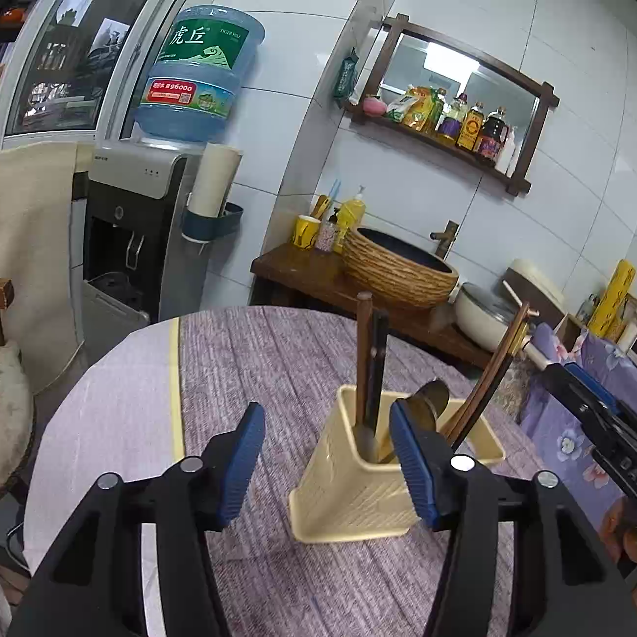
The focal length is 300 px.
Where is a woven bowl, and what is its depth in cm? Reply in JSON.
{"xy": [395, 268], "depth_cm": 76.7}
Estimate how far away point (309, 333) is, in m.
0.560
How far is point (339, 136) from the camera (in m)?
0.999
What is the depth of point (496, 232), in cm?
103.5
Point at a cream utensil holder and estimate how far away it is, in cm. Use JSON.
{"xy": [346, 498], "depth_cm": 18.3}
